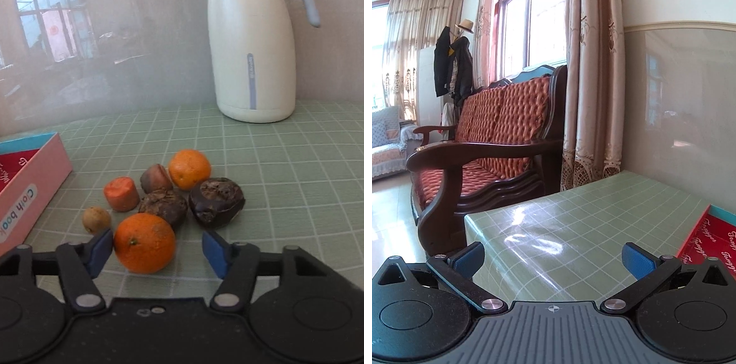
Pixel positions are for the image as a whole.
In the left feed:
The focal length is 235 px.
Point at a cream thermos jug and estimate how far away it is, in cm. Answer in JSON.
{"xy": [253, 51], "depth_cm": 25.2}
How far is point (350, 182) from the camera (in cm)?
18.3
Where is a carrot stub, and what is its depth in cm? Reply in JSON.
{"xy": [121, 193], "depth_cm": 21.4}
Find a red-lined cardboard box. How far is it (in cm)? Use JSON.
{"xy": [15, 197], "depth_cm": 20.3}
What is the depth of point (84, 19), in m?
0.380
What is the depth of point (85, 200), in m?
0.252
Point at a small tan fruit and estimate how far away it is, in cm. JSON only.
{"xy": [96, 219], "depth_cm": 18.8}
